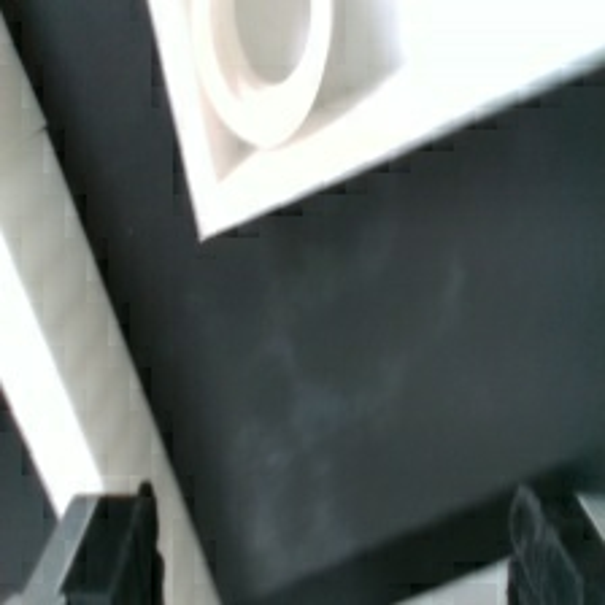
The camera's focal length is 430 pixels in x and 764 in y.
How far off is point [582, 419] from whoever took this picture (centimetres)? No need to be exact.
15
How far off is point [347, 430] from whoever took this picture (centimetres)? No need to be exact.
16
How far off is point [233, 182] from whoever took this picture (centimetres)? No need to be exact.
11
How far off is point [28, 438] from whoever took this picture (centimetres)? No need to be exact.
14
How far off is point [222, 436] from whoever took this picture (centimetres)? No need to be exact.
17
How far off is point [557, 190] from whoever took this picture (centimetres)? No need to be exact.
13
